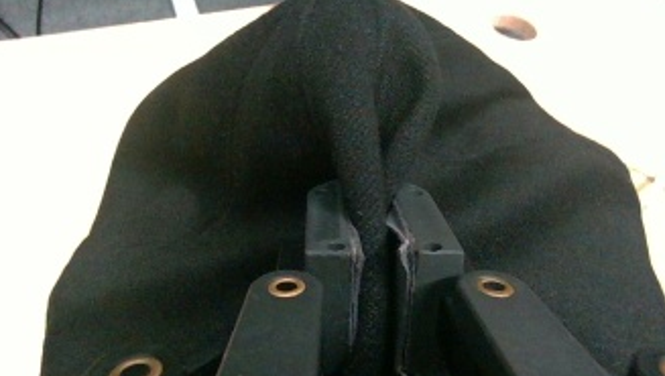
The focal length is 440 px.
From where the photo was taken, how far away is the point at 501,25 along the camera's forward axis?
47.3cm

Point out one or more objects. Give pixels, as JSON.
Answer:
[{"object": "cap", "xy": [371, 151]}]

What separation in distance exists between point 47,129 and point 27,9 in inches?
53.50

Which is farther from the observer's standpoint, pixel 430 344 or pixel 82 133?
pixel 82 133

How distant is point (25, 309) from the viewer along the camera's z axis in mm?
226

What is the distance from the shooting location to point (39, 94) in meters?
0.32

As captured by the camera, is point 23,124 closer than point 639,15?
Yes

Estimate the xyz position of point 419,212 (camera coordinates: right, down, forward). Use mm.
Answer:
(19, 5, 94)

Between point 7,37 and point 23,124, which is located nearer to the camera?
point 23,124

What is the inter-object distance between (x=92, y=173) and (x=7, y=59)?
13.7 cm

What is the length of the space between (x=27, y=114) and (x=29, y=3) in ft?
4.49

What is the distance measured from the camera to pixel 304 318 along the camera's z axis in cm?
6.6

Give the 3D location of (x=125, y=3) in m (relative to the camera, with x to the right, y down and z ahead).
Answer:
(-0.664, -0.592, 1.414)

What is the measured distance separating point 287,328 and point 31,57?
0.37m

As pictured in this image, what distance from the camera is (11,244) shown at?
247 millimetres

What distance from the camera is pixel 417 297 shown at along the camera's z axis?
0.263ft

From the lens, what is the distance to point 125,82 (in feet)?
1.09

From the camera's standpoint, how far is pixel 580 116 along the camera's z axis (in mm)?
392
